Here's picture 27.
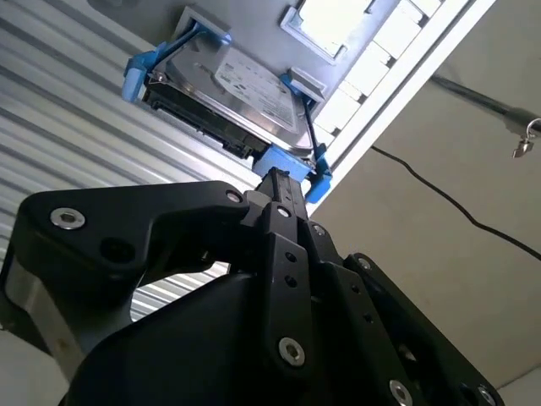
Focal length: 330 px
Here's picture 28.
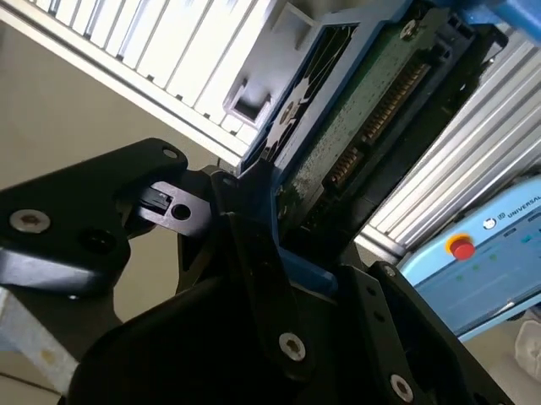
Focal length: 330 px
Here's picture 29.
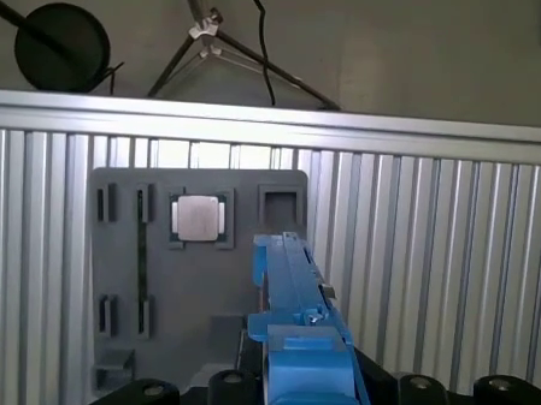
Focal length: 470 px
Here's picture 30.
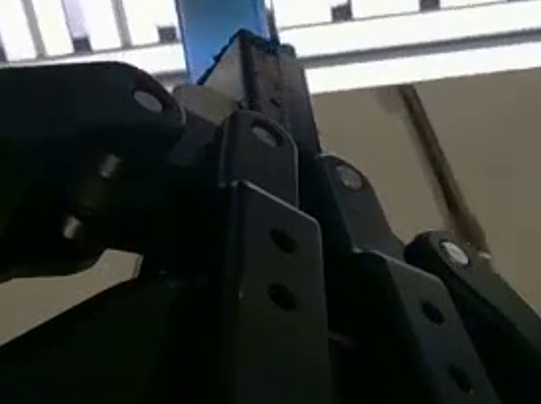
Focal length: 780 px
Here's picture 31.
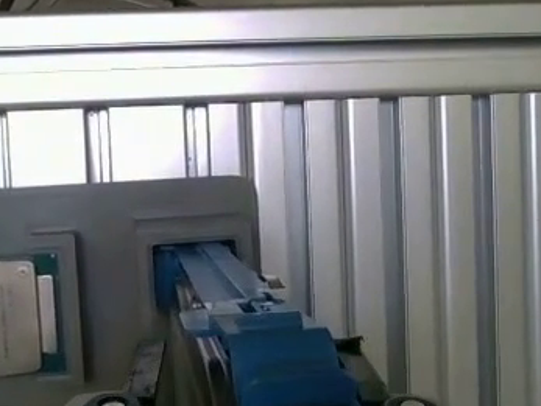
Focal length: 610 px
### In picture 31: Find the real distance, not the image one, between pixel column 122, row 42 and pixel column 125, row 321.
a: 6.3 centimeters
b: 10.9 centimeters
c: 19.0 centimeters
b

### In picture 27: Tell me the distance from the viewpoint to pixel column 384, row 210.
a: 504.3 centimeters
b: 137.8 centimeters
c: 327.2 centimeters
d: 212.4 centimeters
b

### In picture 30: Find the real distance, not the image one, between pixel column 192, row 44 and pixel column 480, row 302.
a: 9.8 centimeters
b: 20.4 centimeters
a

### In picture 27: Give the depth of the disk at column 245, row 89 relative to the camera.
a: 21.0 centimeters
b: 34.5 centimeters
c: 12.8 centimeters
a

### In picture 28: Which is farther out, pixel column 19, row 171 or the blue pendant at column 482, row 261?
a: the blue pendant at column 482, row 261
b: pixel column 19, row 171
b

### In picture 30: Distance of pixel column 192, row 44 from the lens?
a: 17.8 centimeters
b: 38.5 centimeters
a

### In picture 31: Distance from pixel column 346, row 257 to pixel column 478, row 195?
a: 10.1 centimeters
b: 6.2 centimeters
b

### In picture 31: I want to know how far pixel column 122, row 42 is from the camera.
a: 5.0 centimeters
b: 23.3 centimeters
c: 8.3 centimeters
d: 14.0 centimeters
b

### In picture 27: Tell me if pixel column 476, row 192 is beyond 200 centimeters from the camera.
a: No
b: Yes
a

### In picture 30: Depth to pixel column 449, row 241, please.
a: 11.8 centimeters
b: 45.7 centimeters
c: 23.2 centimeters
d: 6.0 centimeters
a

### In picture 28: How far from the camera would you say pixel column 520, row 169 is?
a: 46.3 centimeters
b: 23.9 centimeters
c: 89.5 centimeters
a

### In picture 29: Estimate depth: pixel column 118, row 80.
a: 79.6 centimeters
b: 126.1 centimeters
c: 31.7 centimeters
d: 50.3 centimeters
b

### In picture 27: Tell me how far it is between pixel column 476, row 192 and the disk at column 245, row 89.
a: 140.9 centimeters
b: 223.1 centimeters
a

